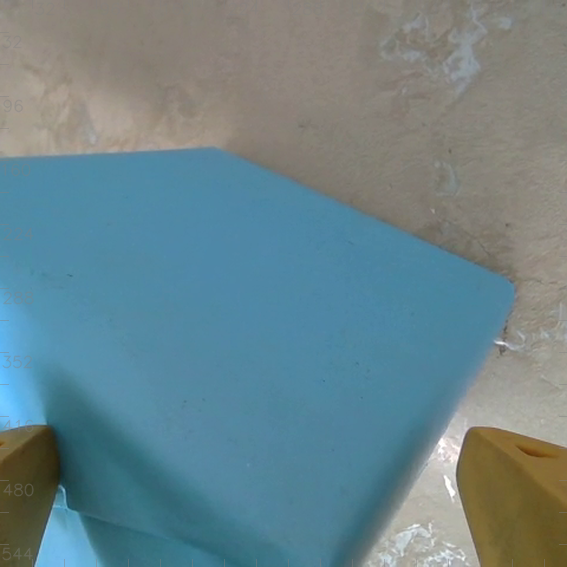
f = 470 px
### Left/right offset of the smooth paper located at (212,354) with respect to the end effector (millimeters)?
Left by 9 millimetres.

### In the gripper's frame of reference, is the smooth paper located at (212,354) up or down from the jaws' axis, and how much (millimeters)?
Up by 20 millimetres.

